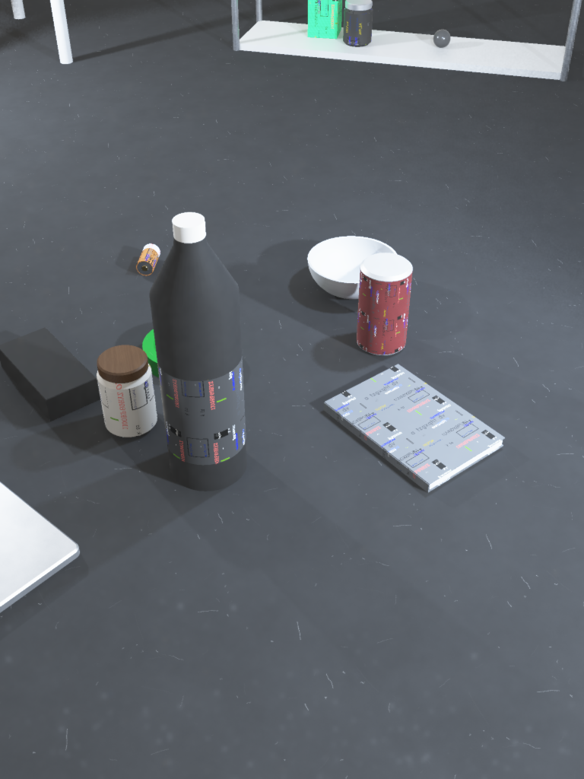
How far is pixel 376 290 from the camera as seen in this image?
3.717 feet

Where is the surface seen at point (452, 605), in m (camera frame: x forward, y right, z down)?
(0.881, 0.155, 0.210)

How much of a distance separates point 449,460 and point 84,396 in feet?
1.46

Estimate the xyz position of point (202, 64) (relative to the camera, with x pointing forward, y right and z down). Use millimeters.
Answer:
(2063, -203, -739)

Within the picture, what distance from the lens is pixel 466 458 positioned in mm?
1025

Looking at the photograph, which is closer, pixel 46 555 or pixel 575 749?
pixel 575 749

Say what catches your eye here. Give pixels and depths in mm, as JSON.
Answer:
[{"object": "box", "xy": [49, 373], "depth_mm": 1114}, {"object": "book", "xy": [414, 427], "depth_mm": 1067}]

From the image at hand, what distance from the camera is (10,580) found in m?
0.89

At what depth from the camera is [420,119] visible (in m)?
1.81

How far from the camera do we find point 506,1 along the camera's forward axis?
2435 mm

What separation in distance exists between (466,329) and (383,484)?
33.1cm

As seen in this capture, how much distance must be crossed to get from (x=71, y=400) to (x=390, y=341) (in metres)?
0.41

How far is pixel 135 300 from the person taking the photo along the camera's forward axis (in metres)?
1.30

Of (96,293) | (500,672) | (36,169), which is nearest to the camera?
(500,672)

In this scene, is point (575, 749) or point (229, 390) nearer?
point (575, 749)

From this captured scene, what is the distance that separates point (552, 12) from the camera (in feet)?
7.73

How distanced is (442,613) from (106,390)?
44.3 centimetres

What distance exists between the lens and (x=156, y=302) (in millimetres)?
872
